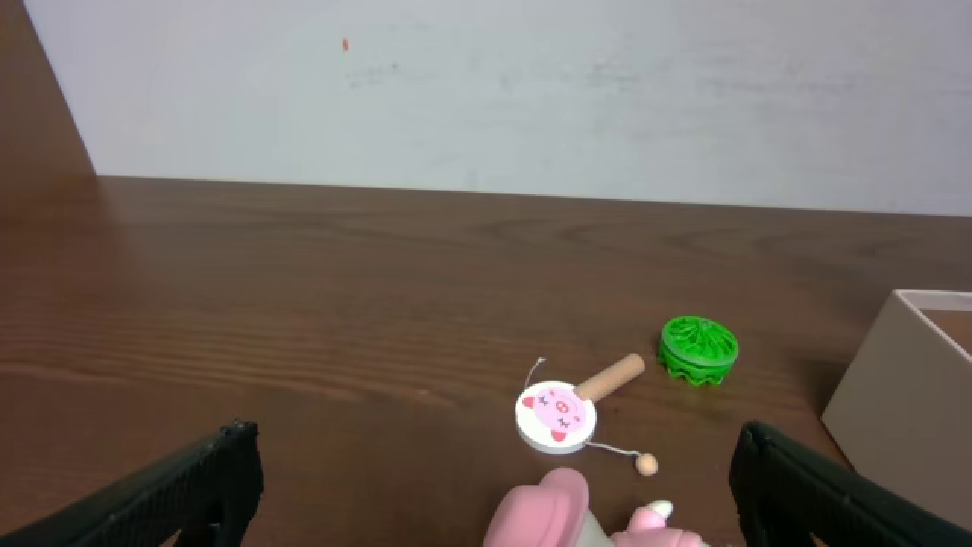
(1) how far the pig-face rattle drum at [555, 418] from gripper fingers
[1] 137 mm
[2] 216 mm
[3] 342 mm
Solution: 2
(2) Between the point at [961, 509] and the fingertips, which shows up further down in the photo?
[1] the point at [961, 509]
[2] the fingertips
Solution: 1
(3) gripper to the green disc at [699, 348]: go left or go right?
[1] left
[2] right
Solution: 2
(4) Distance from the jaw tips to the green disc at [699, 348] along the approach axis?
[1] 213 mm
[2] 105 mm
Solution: 1
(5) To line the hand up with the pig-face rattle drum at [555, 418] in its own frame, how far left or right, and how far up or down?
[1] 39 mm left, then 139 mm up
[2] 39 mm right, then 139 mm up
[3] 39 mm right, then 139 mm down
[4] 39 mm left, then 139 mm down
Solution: 3
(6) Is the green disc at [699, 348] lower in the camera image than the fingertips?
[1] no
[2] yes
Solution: 1
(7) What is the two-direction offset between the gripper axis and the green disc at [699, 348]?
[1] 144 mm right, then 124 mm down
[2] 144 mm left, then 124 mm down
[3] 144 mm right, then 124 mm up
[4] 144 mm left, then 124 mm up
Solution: 1
